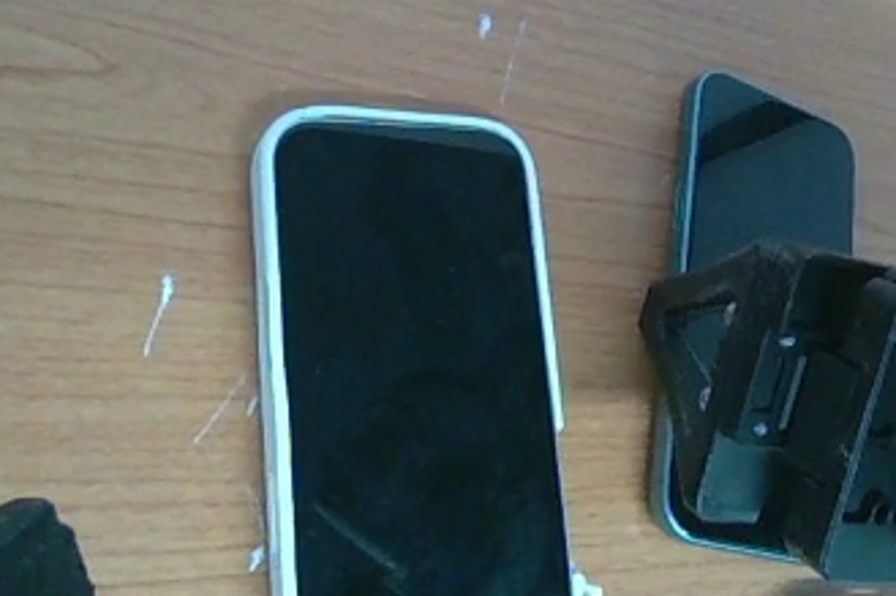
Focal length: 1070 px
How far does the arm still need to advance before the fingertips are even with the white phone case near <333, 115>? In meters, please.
0.175 meters forward.
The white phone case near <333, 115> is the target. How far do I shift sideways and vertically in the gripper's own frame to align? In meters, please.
0.062 meters left and 0.026 meters down.
